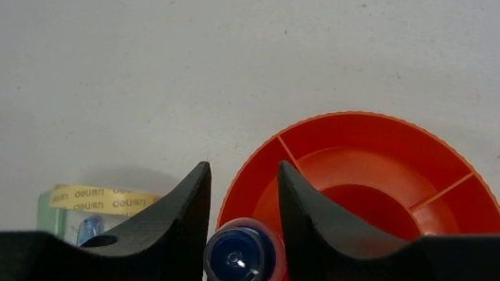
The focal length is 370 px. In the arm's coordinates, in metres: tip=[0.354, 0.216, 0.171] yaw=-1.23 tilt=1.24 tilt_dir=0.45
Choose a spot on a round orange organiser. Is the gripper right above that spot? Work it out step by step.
Round orange organiser: pixel (382, 167)
Where the gripper would land: (307, 208)
Error right in the picture ≈ 0.057 m
Error up in the picture ≈ 0.017 m
Picture right, in the arm's axes = (cos(yaw), sin(yaw)) = (cos(-1.23), sin(-1.23)) = (0.334, -0.942)
Picture up, in the arm's axes = (-sin(yaw), cos(yaw)) = (0.942, 0.334)
Move = error right · picture right + error up · picture up = 0.057 · (0.334, -0.942) + 0.017 · (0.942, 0.334) = (0.035, -0.048) m
Goal = tip + move = (0.354, 0.216) + (0.035, -0.048) = (0.389, 0.168) m
Length of the move = √(0.035² + (-0.048)²) = 0.059 m
Lined up (within 0.02 m)? 0.059 ≥ 0.02, so no
